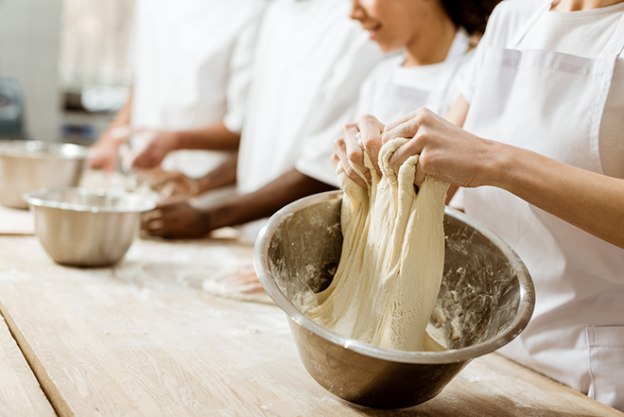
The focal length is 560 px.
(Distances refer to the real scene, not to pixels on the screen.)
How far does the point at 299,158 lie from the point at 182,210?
1.41 feet

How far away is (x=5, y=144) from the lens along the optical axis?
202cm

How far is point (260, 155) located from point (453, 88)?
0.98m

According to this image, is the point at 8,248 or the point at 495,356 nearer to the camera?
the point at 495,356

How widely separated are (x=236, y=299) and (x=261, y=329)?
165 millimetres

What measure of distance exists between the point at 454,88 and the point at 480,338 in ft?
2.20

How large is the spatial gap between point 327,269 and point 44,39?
11.9ft

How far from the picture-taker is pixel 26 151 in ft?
6.31

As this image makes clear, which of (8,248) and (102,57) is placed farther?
(102,57)

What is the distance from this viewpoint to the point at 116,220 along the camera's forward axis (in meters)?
1.27

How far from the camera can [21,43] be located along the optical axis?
12.2 feet

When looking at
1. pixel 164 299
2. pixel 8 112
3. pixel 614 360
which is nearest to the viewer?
pixel 614 360

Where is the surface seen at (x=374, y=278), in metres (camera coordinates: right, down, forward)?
(0.09, 0.10, 0.83)

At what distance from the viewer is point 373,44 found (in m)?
1.76

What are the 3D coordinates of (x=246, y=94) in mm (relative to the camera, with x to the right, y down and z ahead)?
(-273, -475, 2305)

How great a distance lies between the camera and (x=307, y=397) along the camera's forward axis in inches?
30.6

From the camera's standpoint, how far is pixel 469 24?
1425mm

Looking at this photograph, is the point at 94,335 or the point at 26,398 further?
the point at 94,335

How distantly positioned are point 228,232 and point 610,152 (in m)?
1.31

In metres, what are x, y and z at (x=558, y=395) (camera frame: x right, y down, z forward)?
(0.40, 0.30, 0.90)

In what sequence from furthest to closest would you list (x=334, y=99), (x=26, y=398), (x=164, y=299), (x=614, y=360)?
(x=334, y=99) → (x=164, y=299) → (x=614, y=360) → (x=26, y=398)

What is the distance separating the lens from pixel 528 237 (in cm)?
98

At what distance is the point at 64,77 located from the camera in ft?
13.7
